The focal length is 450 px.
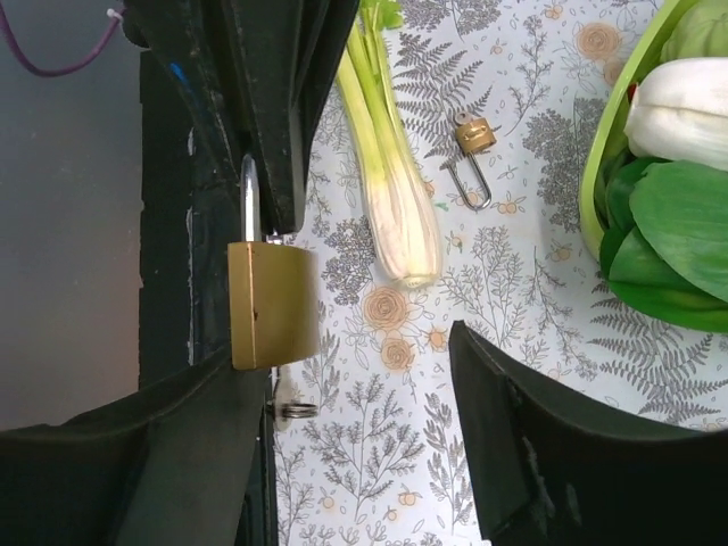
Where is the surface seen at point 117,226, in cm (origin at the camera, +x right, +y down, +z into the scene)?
(-25.4, -5.3, 45.7)

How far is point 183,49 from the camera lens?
0.095 metres

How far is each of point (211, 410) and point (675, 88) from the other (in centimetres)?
32.7

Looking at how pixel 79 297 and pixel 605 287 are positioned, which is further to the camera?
pixel 79 297

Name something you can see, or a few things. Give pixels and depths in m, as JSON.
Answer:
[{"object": "padlock", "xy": [271, 305], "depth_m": 0.111}, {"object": "flowered cloth", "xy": [518, 290], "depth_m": 0.390}]

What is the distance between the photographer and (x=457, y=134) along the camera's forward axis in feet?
1.358

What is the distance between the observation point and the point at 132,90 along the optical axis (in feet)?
1.595

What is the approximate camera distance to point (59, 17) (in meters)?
0.521

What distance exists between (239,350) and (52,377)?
1.445 ft

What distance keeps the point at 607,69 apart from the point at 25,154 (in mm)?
613

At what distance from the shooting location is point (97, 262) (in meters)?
0.453

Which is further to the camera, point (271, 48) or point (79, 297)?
point (79, 297)

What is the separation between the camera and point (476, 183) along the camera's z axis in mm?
413

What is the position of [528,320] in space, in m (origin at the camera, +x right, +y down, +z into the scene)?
(0.141, 0.036, 0.384)

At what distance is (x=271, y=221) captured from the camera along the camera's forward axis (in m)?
0.124

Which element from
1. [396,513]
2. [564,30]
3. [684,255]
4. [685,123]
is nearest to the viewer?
[684,255]

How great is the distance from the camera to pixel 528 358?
0.378m
